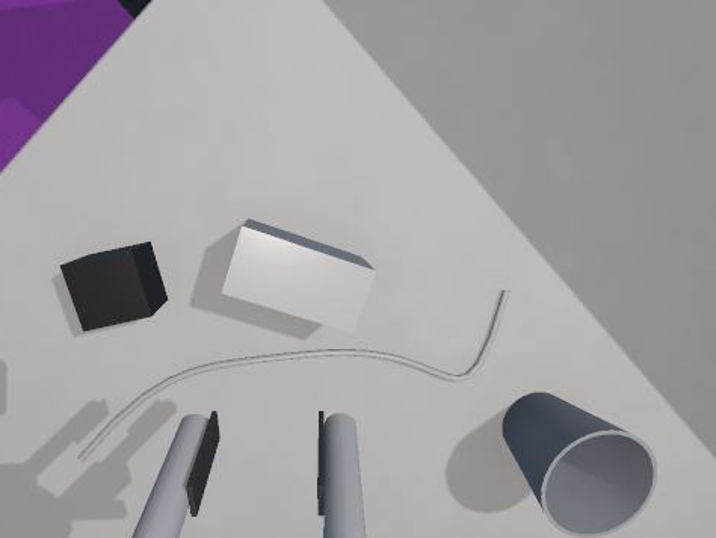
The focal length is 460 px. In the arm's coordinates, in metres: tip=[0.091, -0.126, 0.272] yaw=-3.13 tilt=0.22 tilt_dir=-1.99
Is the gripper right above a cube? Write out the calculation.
Cube: at (115, 286)
Spot straight below the gripper: (275, 295)
Error right in the image ~ -0.099 m
Error up in the image ~ 0.019 m
Image right, in the arm's axes = (cos(yaw), sin(yaw)) = (cos(-3.13), sin(-3.13)) = (-1.000, -0.012)
Image up, in the arm's axes = (-sin(yaw), cos(yaw)) = (0.012, -1.000)
Move = error right * image right + error up * image up = -0.099 * (-1.000, -0.012) + 0.019 * (0.012, -1.000) = (0.099, -0.018) m
Target = tip + move = (0.091, -0.126) + (0.099, -0.018) = (0.190, -0.144) m
Distance to move = sqrt(0.099**2 + (-0.018)**2) = 0.101 m
Lined up (within 0.02 m)? 0.101 >= 0.02, so no
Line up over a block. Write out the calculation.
Block: at (298, 275)
Spot straight below the gripper: (275, 295)
Error right in the image ~ 0.015 m
Error up in the image ~ 0.026 m
Image right, in the arm's axes = (cos(yaw), sin(yaw)) = (cos(-3.13), sin(-3.13)) = (-1.000, -0.012)
Image up, in the arm's axes = (-sin(yaw), cos(yaw)) = (0.012, -1.000)
Move = error right * image right + error up * image up = 0.015 * (-1.000, -0.012) + 0.026 * (0.012, -1.000) = (-0.015, -0.026) m
Target = tip + move = (0.091, -0.126) + (-0.015, -0.026) = (0.076, -0.152) m
Distance to move = sqrt((-0.015)**2 + (-0.026)**2) = 0.030 m
Lined up before moving (within 0.02 m)? 0.030 >= 0.02, so no
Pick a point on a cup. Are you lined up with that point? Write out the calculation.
Cup: at (588, 473)
Spot straight below the gripper: (275, 295)
Error right in the image ~ 0.240 m
Error up in the image ~ -0.140 m
Image right, in the arm's axes = (cos(yaw), sin(yaw)) = (cos(-3.13), sin(-3.13)) = (-1.000, -0.012)
Image up, in the arm's axes = (-sin(yaw), cos(yaw)) = (0.012, -1.000)
Move = error right * image right + error up * image up = 0.240 * (-1.000, -0.012) + (-0.140) * (0.012, -1.000) = (-0.242, 0.137) m
Target = tip + move = (0.091, -0.126) + (-0.242, 0.137) = (-0.151, 0.011) m
Distance to move = sqrt((-0.242)**2 + 0.137**2) = 0.278 m
Lined up (within 0.02 m)? 0.278 >= 0.02, so no
